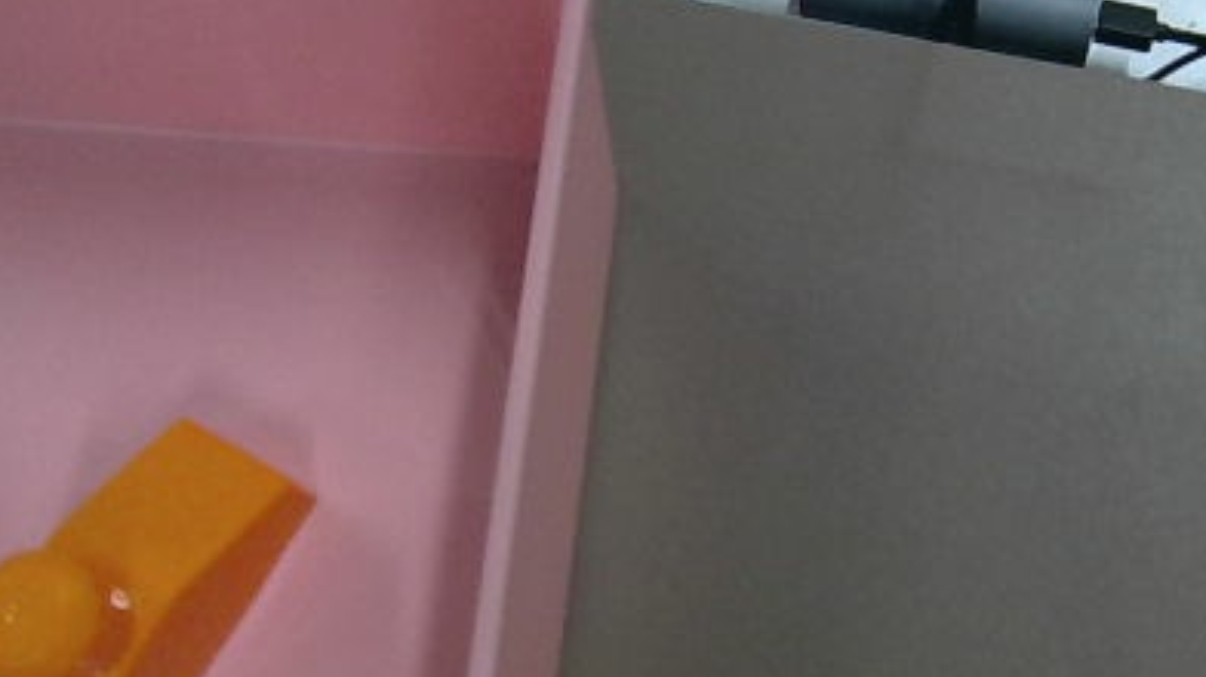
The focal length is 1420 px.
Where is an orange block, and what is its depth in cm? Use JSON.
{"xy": [106, 623], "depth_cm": 28.8}
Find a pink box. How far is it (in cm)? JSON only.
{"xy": [149, 149], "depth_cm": 36.4}
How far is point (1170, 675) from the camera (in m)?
0.319
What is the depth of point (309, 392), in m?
0.344
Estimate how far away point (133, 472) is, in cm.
31.3
